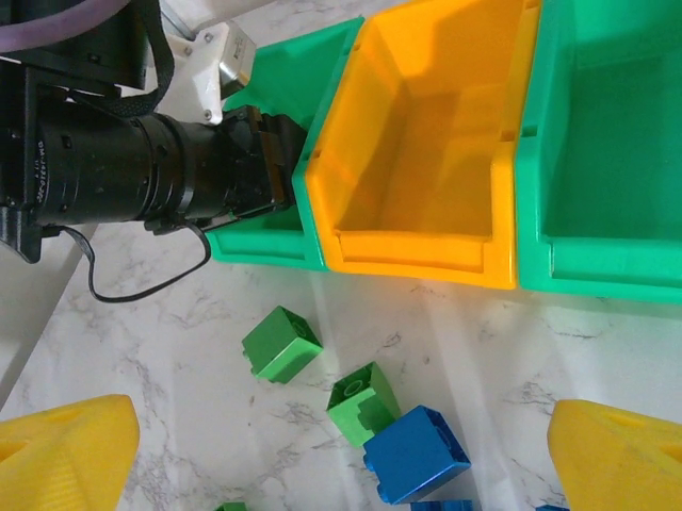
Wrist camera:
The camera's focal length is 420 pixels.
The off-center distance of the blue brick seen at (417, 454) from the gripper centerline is four centimetres to the right.
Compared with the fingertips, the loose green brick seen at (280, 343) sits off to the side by four centimetres to the left.
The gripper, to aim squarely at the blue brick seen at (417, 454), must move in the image down.
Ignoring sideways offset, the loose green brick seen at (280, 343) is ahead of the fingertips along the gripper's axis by sixteen centimetres.
